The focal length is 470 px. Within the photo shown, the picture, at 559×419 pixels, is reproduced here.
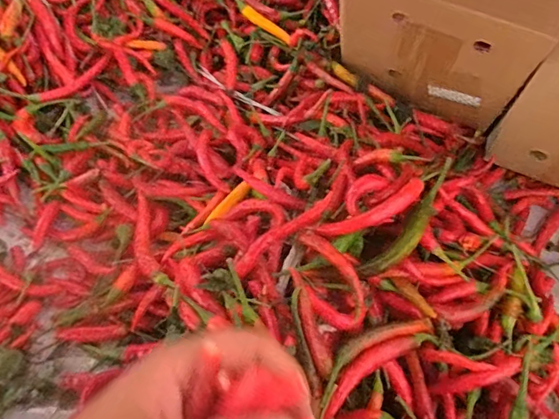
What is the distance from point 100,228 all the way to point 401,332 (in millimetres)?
241

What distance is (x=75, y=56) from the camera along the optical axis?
17.83 inches

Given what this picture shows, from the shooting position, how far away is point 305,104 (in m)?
0.393

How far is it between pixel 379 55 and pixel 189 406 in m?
0.312

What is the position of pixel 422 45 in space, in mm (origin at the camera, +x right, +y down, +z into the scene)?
(109, -125, 343)

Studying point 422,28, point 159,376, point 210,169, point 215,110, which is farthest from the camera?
point 215,110

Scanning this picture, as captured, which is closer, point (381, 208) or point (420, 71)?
point (381, 208)

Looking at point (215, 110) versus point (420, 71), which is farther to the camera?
point (215, 110)

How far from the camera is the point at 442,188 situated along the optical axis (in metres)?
0.328

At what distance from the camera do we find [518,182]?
0.427 meters

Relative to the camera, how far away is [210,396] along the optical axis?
0.626 feet

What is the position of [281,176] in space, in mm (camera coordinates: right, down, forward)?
(2, -23, 322)

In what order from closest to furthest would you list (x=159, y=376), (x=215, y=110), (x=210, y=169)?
1. (x=159, y=376)
2. (x=210, y=169)
3. (x=215, y=110)

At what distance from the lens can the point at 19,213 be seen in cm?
38.9

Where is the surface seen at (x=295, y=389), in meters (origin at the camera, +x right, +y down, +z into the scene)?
(0.007, 0.071, 0.187)

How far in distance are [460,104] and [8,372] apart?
396 mm

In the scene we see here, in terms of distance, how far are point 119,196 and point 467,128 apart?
320 mm

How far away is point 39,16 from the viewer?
0.439 meters

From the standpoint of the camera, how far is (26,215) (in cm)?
38.9

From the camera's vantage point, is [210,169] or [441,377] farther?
[210,169]

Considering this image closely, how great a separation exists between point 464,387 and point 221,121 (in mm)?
282

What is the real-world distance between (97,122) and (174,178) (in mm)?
90

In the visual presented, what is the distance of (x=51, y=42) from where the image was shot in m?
0.442
